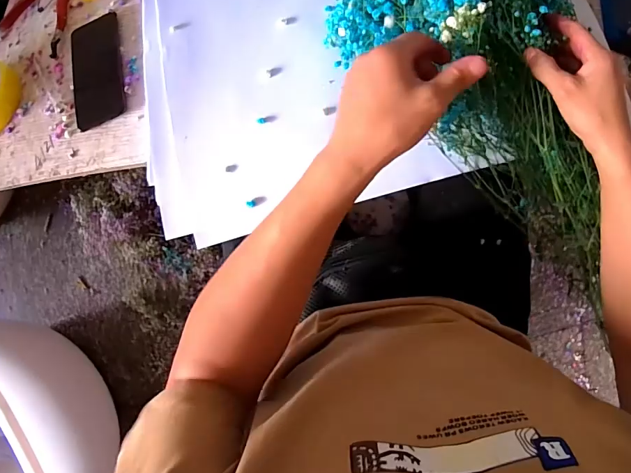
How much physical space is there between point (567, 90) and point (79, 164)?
558mm

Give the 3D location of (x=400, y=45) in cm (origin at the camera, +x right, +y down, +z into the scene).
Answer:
(5.9, -14.4, 29.5)

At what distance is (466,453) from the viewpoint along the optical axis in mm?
223

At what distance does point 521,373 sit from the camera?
1.084 ft

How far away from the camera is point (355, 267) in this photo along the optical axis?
1.484 feet

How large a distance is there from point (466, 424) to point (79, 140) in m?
0.539

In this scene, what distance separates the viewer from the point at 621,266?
1.073 feet

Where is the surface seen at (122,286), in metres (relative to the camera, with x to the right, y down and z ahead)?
(-0.548, 0.138, 1.120)

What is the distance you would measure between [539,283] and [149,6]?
1.130 meters

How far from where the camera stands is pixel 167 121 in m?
0.469

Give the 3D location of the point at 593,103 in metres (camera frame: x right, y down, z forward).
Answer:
(0.232, -0.116, 0.297)

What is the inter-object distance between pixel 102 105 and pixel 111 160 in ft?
0.248

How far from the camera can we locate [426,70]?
1.126 ft

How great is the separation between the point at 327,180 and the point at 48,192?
1.195 m

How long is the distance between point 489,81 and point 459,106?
0.045 meters

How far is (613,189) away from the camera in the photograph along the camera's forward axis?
31.7 centimetres

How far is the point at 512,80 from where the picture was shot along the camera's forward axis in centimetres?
36.5

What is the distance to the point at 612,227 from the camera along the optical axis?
33.3 centimetres
